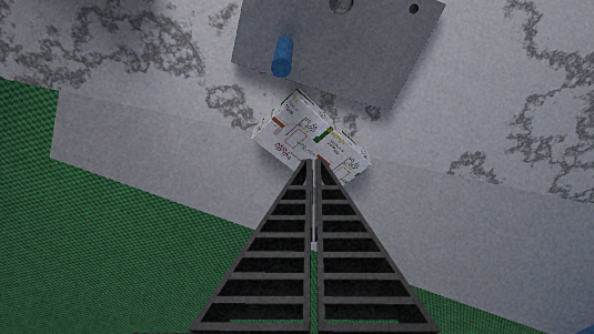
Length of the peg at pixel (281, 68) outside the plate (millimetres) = 55
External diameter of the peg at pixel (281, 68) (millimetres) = 11
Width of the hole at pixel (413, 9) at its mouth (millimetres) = 7
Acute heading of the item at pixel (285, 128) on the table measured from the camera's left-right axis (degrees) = 44
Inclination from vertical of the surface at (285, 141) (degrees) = 90
